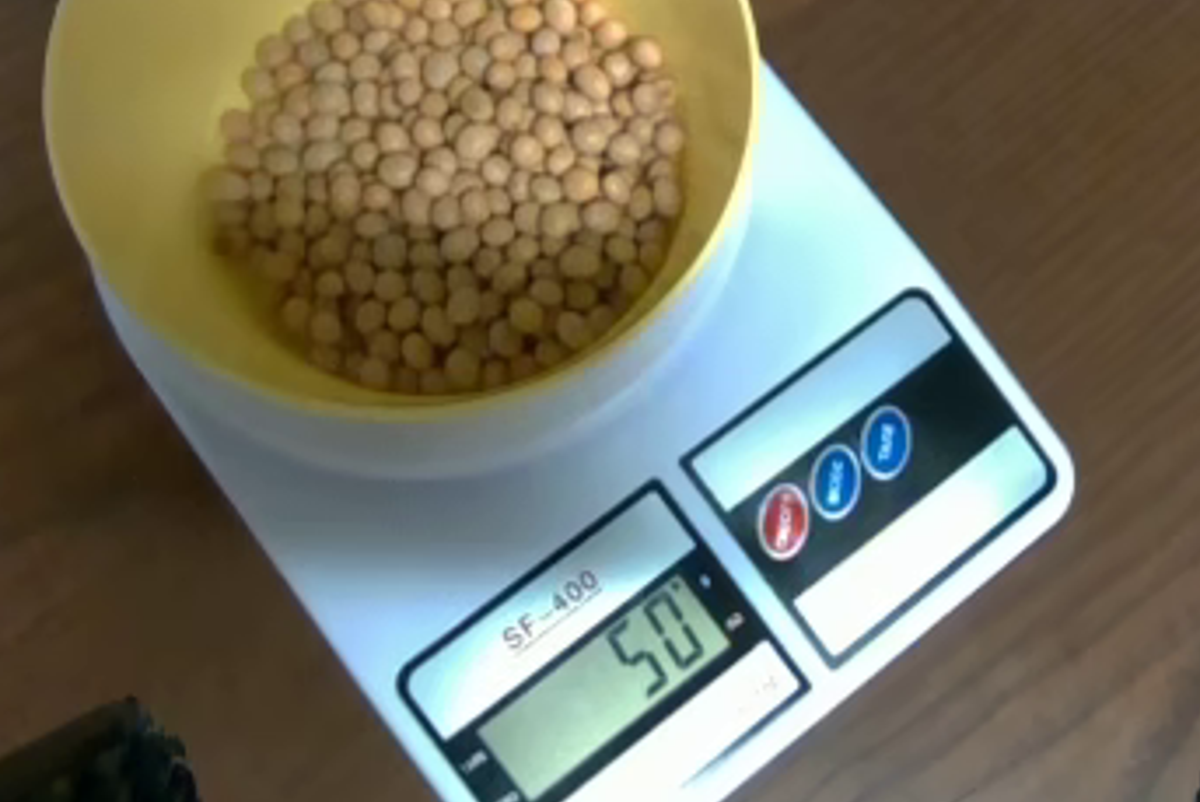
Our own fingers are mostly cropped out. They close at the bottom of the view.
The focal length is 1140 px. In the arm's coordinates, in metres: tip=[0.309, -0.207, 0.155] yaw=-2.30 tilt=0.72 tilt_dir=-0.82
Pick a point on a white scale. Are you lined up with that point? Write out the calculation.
White scale: pixel (606, 611)
Spot straight below the gripper: (644, 728)
Offset right in the picture ~ -0.009 m
Offset up in the picture ~ 0.023 m
Picture right, in the arm's axes = (cos(yaw), sin(yaw)) = (cos(-2.30), sin(-2.30)) = (-0.666, -0.746)
Picture up, in the arm's axes = (-sin(yaw), cos(yaw)) = (0.746, -0.666)
Move = offset right * picture right + offset up * picture up = -0.009 * (-0.666, -0.746) + 0.023 * (0.746, -0.666) = (0.023, -0.009) m
Goal = tip + move = (0.309, -0.207) + (0.023, -0.009) = (0.332, -0.216) m
Distance to move = sqrt(0.023**2 + (-0.009)**2) = 0.025 m
Lined up (within 0.02 m)? 0.025 >= 0.02, so no
